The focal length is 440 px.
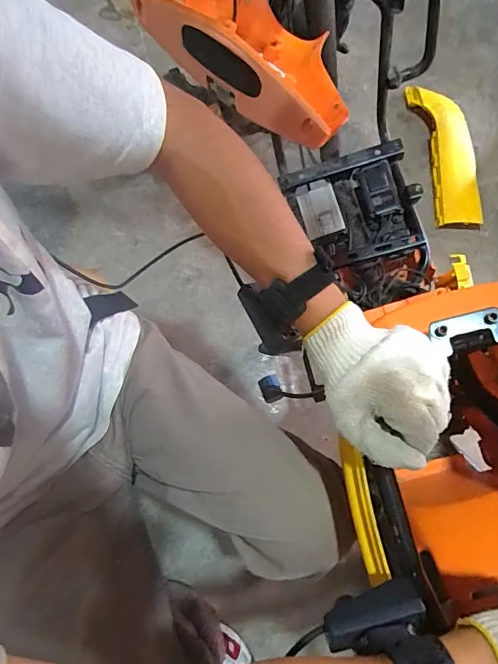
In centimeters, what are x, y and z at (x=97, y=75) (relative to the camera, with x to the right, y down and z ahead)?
(-9.8, -16.7, 28.4)

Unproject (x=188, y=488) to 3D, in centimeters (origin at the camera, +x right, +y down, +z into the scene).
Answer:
(-6.9, 17.8, 49.8)

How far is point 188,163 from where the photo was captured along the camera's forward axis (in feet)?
1.093

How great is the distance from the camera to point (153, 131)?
0.315m

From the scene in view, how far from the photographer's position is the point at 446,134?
1072 mm

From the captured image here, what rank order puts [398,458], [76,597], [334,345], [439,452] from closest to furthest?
[398,458], [334,345], [76,597], [439,452]

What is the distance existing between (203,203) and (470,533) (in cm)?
48.8

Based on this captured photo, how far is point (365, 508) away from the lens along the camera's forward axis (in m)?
0.376

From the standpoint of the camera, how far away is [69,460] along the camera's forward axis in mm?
472

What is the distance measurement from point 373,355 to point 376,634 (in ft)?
0.631

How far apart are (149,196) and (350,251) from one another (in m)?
0.532

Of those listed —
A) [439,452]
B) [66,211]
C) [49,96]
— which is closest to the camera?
[49,96]

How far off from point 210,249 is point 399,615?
0.850 meters

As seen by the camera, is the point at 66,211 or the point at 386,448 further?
the point at 66,211

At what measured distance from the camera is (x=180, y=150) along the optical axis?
12.96 inches

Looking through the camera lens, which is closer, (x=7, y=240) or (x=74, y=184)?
(x=7, y=240)

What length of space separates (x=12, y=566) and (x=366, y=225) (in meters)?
0.735

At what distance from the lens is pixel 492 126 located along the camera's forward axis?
115.5cm

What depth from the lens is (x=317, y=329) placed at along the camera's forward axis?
374mm

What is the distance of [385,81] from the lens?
0.733 meters

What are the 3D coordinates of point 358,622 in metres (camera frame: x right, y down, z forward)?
(0.077, 0.203, 0.306)

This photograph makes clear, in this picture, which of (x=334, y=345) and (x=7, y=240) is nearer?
(x=7, y=240)

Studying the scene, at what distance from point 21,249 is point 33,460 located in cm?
25.1
